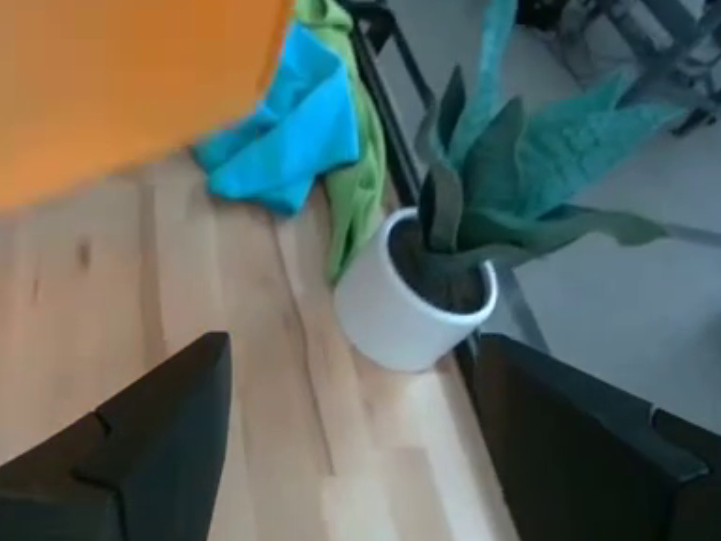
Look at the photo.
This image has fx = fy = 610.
Lining my fingers up with the potted plant at pixel (468, 218) takes a sideways move of 3 in right.
Distance from the fingertips to the green towel at pixel (357, 200): 15 in.
For the fingertips to be even with the potted plant at pixel (468, 218), the arm must advance 10 in.
